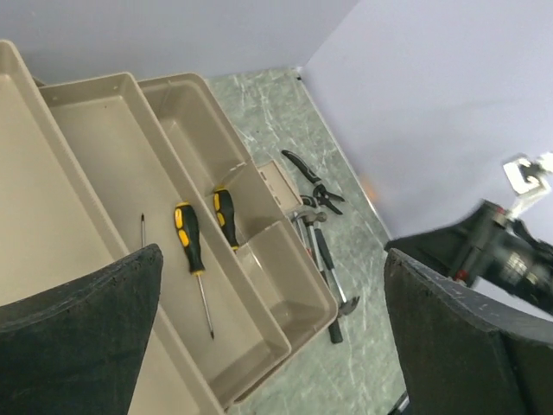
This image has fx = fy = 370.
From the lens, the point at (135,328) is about 12.2 cm away.
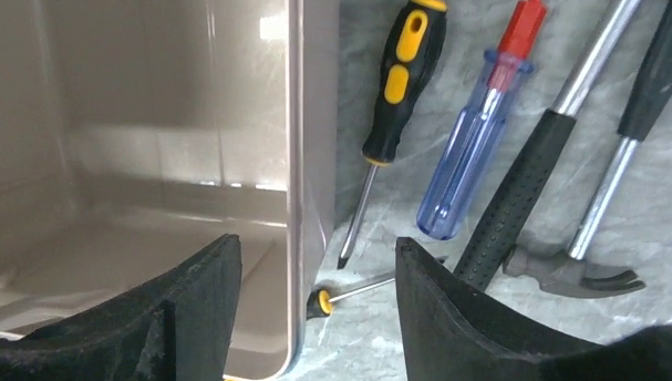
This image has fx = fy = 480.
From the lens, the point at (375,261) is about 28.6 cm away.
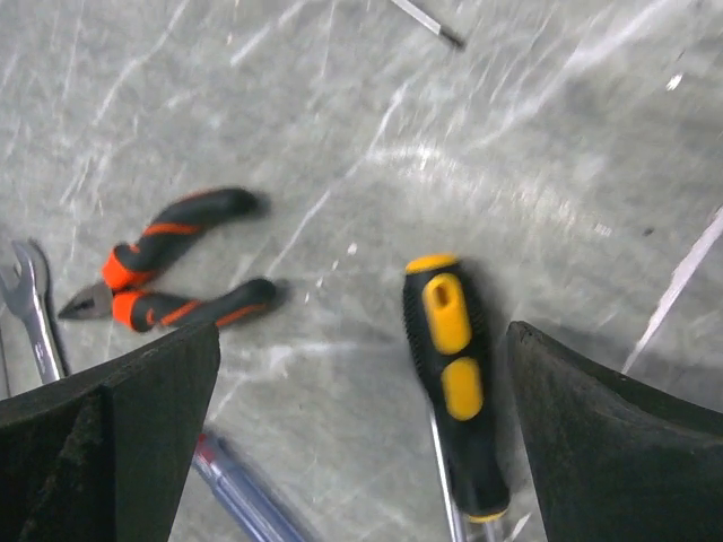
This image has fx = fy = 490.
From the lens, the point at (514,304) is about 15.8 cm away.
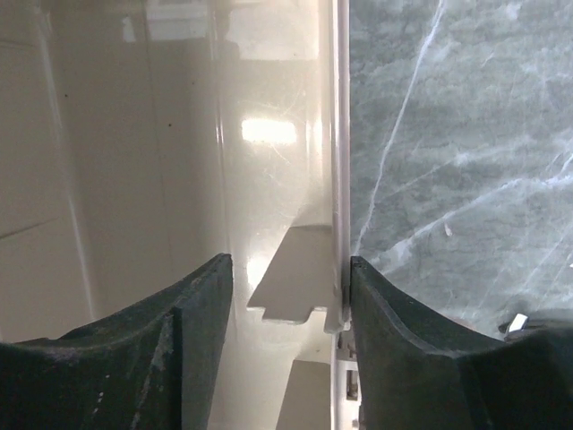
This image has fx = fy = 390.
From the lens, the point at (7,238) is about 23.0 cm away.
